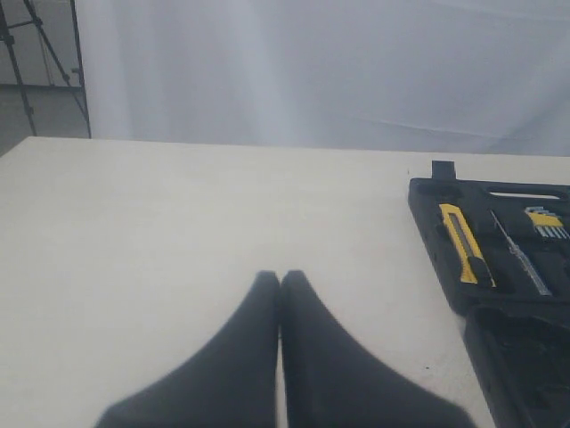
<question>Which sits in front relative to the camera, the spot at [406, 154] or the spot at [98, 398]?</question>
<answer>the spot at [98, 398]</answer>
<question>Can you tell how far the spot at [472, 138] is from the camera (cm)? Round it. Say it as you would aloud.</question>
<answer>one hundred three centimetres</answer>
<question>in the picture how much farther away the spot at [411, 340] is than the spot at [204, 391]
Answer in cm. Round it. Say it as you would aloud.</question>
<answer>twenty-nine centimetres</answer>
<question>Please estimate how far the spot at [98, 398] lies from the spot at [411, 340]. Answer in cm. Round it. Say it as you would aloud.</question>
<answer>twenty-four centimetres</answer>
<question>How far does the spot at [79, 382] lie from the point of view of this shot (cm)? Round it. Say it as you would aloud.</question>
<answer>thirty-one centimetres</answer>
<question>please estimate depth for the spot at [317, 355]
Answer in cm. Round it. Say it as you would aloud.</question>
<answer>seven centimetres</answer>
